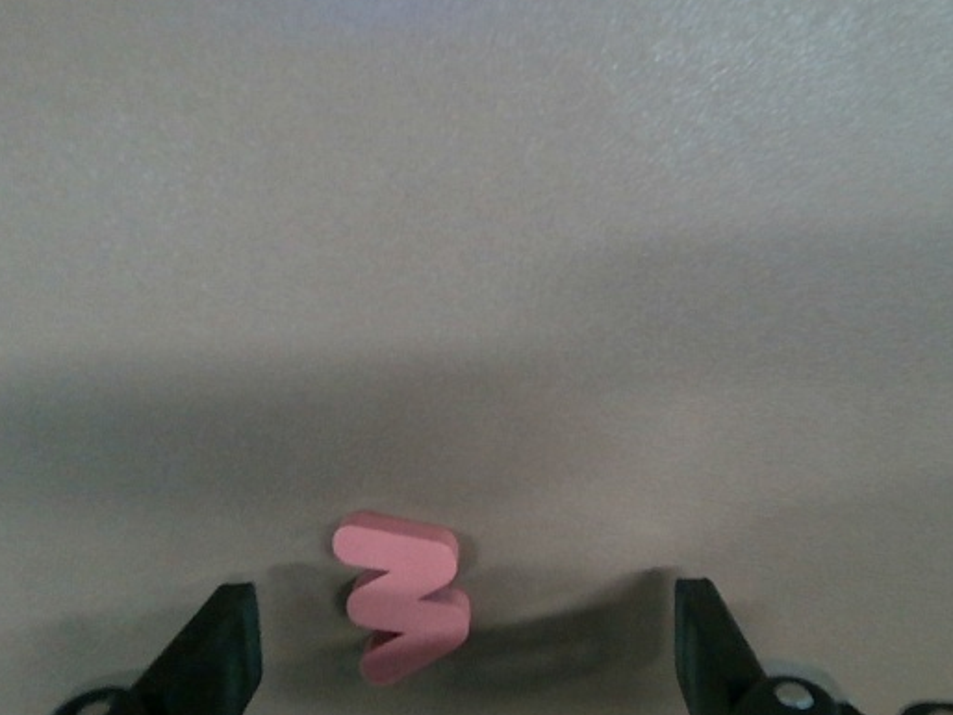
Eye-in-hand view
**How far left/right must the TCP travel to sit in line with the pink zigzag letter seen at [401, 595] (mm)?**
left: 13 millimetres

